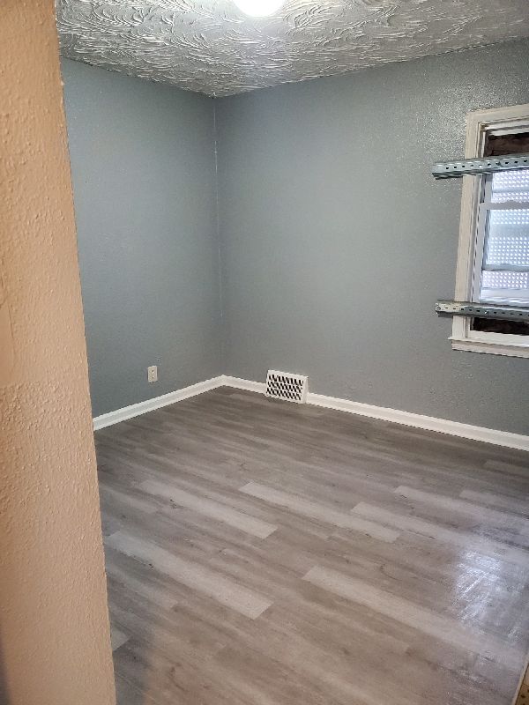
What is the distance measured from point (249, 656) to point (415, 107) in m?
3.02

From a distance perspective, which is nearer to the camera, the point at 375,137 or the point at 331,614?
the point at 331,614

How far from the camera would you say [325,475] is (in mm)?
2914

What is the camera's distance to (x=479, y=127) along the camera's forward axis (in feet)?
9.97

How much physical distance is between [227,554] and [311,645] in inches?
23.1

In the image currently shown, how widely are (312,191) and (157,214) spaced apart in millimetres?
1098

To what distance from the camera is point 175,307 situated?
13.3 ft

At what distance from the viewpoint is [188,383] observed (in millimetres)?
4250

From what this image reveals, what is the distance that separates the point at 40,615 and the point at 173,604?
1.17 metres

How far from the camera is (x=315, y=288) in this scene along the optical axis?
388cm

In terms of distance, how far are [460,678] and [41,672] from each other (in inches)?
49.7

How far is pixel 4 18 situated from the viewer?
68 cm

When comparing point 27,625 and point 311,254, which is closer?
point 27,625

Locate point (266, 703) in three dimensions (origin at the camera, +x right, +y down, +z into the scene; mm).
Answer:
(6, 985, 1517)

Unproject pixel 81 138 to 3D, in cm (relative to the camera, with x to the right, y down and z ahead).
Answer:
(-111, -130, 329)

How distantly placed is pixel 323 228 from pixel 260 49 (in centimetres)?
120

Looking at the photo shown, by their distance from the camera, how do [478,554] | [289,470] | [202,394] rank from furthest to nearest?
[202,394], [289,470], [478,554]

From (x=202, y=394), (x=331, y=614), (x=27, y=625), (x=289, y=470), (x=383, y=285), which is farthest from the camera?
(x=202, y=394)

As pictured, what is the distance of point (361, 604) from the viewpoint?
75.6 inches

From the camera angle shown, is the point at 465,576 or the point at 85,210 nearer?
the point at 465,576

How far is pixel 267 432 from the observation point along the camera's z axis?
11.6 ft

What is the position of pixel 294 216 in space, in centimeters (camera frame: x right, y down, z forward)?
(21, -97, 387)

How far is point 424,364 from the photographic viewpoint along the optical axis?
349 cm
